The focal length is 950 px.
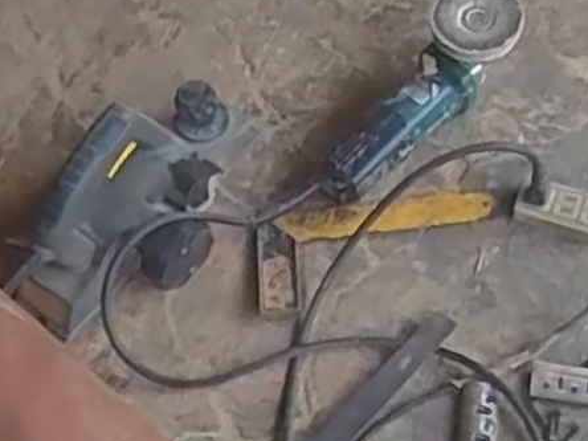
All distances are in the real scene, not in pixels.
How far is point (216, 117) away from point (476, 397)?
39.3 cm

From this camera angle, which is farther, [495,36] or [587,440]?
[495,36]

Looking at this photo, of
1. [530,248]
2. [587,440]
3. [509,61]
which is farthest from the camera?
[509,61]

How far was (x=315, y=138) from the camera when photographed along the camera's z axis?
40.89 inches

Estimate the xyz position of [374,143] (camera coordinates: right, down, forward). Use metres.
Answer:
(0.082, -0.079, 0.971)

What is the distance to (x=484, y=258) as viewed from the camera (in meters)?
0.95

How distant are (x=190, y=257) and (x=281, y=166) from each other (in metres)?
0.17

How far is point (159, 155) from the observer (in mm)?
948

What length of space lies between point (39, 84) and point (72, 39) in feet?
0.29

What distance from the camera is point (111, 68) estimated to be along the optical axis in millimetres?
1157

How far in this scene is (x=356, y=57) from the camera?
1085 millimetres

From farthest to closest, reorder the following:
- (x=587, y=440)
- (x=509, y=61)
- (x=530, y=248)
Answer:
1. (x=509, y=61)
2. (x=530, y=248)
3. (x=587, y=440)

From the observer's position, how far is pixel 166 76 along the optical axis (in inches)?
45.27

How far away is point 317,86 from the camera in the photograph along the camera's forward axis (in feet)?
3.55

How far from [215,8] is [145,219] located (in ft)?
1.13

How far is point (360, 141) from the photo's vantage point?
0.98m

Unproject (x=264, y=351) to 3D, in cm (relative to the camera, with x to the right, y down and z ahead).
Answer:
(-2.8, 12.6, 92.4)

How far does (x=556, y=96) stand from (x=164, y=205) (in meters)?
0.46

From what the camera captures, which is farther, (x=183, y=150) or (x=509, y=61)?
(x=509, y=61)

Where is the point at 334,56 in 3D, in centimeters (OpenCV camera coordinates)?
(4.6, -18.8, 108.8)

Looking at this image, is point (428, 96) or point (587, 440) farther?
point (428, 96)

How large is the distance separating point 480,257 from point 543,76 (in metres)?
0.27

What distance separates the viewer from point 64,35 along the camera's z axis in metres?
1.20
